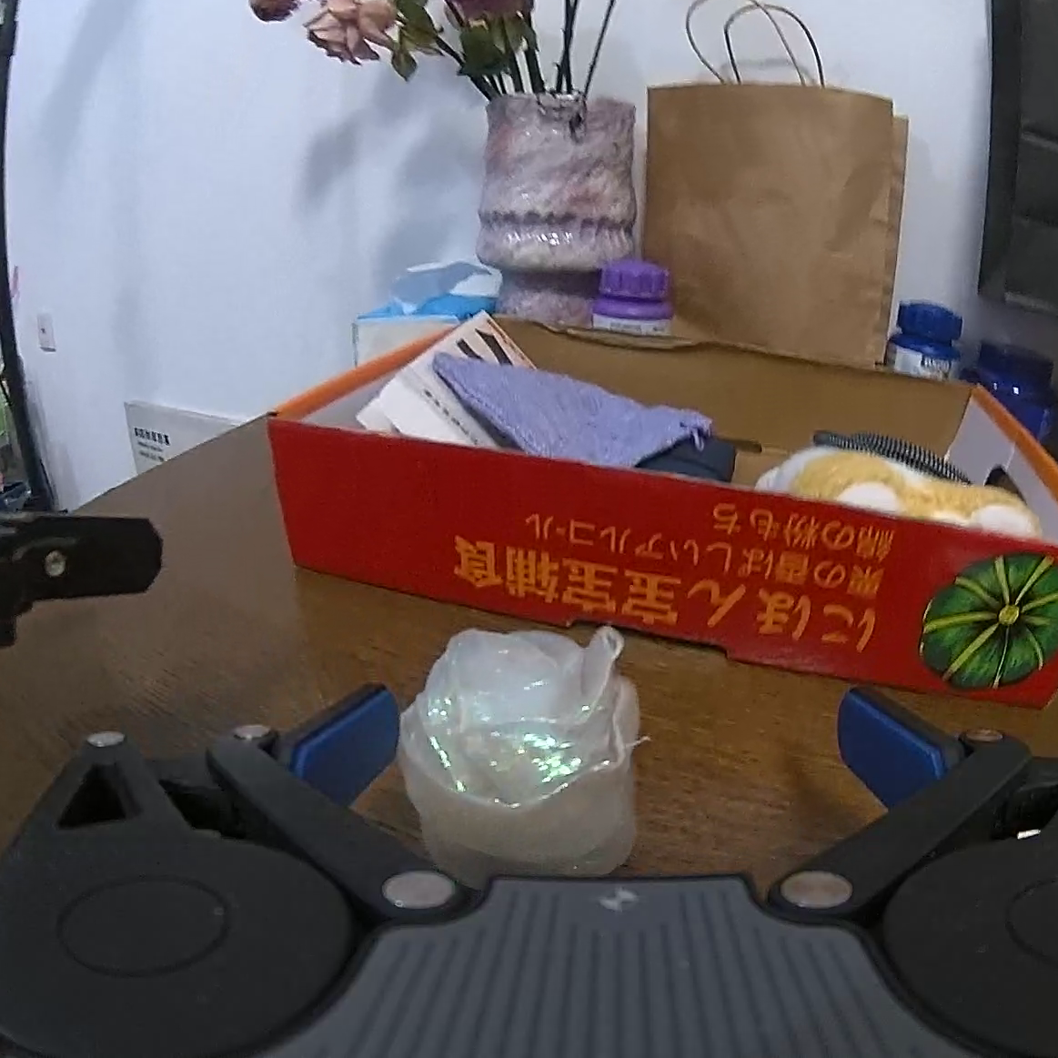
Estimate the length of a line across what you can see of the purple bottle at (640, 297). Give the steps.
Physical span ~ 5.3 cm
Opposite edges: (598, 293), (668, 300)
Span in pixels = sqrt((668 - 598)**2 + (300 - 293)**2) = 70 px
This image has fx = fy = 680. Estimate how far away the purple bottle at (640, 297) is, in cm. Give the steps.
Distance from the camera = focal length * physical span / span in pixels = 680 * 5.3 / 70 = 51.5 cm
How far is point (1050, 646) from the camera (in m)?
0.20
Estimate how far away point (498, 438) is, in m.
0.29
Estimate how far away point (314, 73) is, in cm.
60.4
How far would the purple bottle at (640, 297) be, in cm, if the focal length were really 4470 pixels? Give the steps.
Distance from the camera = focal length * physical span / span in pixels = 4470 * 5.3 / 70 = 338.4 cm
